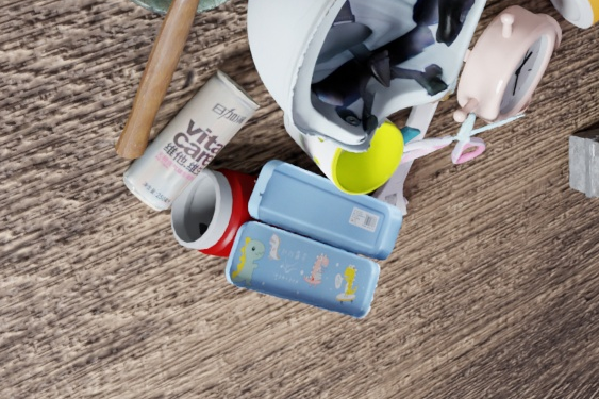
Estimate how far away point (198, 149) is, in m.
0.892
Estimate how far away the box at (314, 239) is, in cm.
98.4
